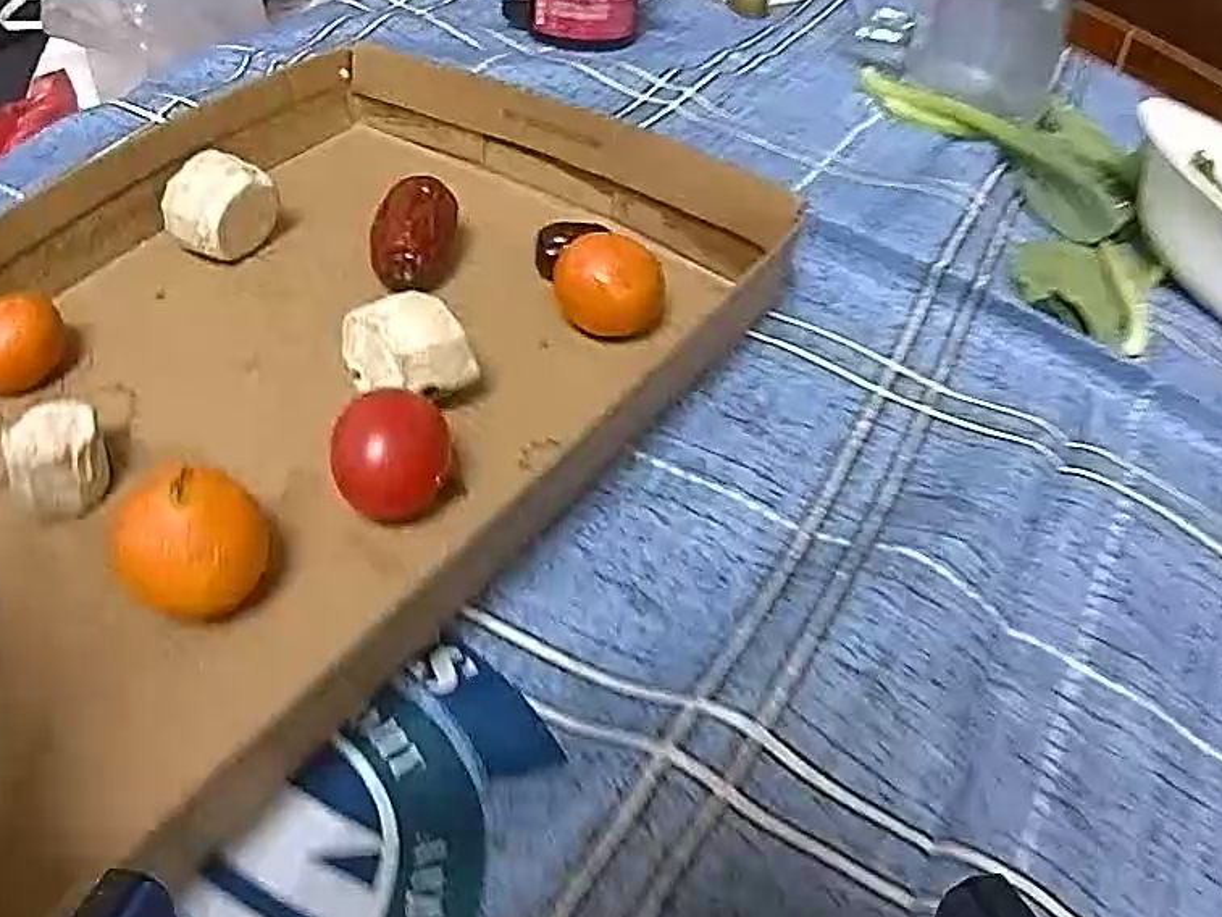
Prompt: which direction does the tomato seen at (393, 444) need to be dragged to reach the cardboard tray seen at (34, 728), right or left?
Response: Left.

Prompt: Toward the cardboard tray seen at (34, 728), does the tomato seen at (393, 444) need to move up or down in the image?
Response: Down.

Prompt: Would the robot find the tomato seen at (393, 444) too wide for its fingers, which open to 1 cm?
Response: Yes.

